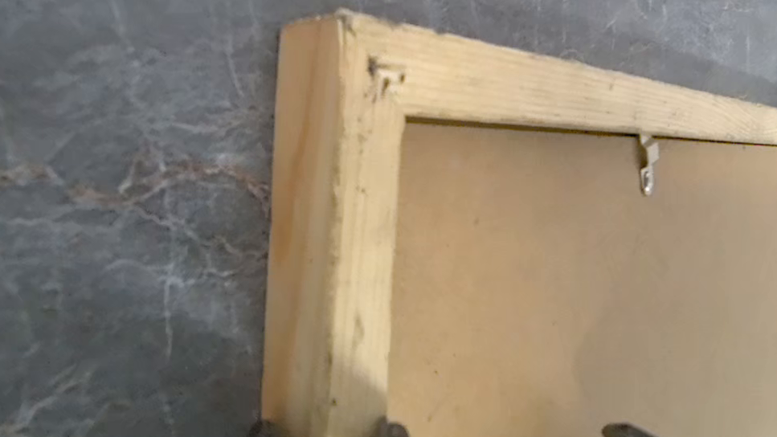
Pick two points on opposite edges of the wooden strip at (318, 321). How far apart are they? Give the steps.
Real size ≈ 2.3 cm
Edges: (267, 319), (389, 326)
Size in pixels = √((389 - 267)² + (326 - 319)²) = 122 px
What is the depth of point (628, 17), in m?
0.19
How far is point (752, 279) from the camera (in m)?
0.23
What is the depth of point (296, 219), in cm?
9.6
